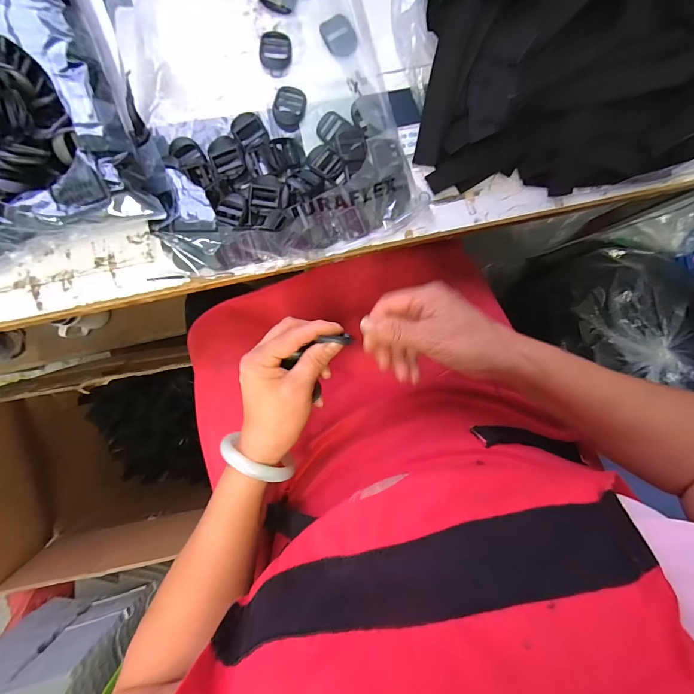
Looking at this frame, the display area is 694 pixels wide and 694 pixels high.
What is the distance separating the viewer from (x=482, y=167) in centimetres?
35.7

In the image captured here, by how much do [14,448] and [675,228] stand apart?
1.354 meters

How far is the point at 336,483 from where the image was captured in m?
0.325

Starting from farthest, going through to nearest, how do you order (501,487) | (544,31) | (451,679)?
(544,31) → (501,487) → (451,679)

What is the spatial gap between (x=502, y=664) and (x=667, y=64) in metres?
0.474

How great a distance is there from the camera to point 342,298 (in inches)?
18.73

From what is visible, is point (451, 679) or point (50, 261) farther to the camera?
point (50, 261)

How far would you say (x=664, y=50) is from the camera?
30.1 cm

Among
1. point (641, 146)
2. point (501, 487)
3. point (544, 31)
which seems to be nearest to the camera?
point (501, 487)

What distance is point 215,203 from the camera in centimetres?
33.8

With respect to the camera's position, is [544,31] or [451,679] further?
[544,31]

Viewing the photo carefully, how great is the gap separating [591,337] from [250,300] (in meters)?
0.647

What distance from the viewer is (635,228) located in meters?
0.710

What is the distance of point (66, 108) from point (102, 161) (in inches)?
2.06

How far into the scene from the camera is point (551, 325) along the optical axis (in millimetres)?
772

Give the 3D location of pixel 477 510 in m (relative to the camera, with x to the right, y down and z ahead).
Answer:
(0.079, 0.100, 0.208)

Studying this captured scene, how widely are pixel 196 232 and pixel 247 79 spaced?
0.577ft

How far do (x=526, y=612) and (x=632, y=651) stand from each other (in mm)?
39

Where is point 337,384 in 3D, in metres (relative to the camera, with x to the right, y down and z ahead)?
(-0.012, 0.047, 0.425)

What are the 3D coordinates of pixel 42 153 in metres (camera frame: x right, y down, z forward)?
(-0.263, -0.167, 0.294)

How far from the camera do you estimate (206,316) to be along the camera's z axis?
0.444 m

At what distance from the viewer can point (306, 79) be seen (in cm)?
35.6

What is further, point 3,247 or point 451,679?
point 3,247
